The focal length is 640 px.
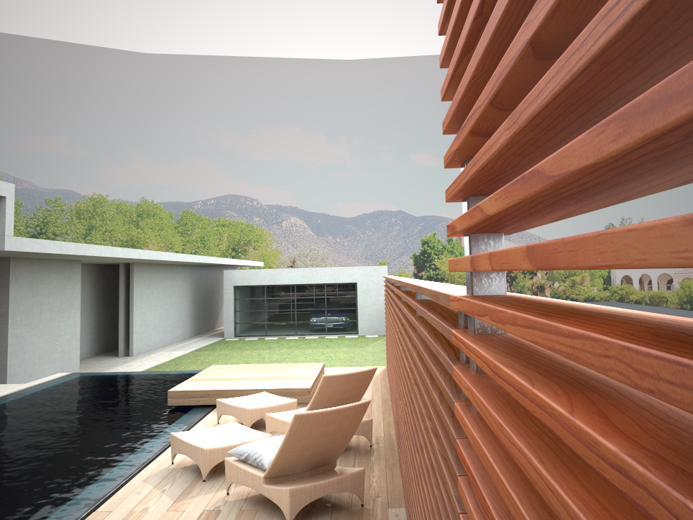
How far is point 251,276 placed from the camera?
26469 mm

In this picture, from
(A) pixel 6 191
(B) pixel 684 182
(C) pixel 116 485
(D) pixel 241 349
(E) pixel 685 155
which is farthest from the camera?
(D) pixel 241 349

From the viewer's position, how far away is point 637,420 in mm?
602

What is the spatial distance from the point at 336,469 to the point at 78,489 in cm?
231

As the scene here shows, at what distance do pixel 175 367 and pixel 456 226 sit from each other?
57.3ft

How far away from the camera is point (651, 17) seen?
42 cm

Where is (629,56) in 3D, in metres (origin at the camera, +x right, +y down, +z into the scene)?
(0.23, -0.16, 0.50)

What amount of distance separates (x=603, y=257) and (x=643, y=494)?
173 mm

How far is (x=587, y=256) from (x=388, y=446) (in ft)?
21.4

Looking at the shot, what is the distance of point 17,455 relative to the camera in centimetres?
685

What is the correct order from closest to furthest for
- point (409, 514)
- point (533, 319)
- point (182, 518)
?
point (533, 319)
point (409, 514)
point (182, 518)

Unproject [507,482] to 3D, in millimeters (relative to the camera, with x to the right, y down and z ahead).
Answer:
(237, 328, 970)

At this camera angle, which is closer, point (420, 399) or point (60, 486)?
point (420, 399)

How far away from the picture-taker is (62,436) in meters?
7.63

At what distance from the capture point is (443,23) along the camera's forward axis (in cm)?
150

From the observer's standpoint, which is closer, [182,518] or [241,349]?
[182,518]

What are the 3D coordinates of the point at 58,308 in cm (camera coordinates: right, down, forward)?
(-705, 119, 1570)

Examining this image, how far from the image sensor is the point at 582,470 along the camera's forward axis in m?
0.74

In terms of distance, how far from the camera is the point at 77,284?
1668cm

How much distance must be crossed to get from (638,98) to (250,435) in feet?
20.4

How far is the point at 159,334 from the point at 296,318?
575 centimetres

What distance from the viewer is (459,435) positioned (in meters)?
1.59

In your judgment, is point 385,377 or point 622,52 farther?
point 385,377
